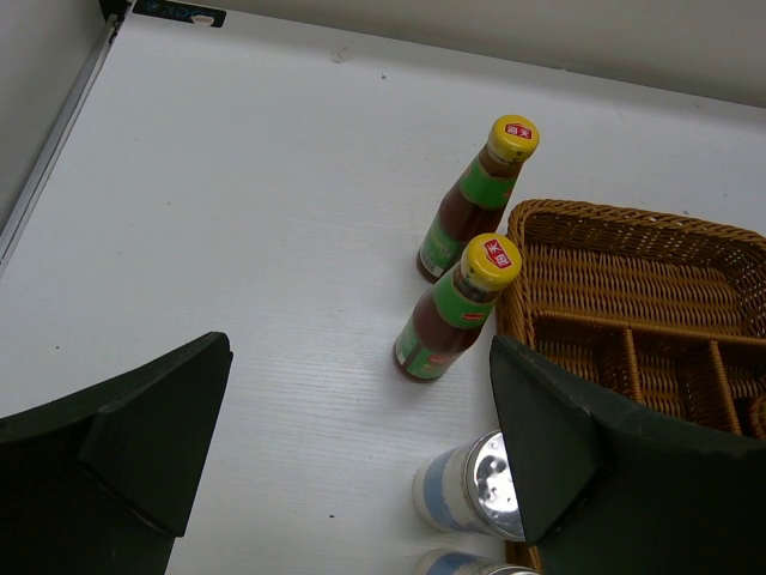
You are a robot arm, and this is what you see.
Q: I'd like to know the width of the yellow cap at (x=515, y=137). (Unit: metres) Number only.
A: 0.032
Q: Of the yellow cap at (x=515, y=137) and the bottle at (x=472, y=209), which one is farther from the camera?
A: bottle
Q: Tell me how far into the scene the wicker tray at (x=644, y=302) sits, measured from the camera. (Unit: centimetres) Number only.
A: 48.9
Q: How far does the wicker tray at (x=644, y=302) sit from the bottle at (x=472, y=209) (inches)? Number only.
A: 9.9
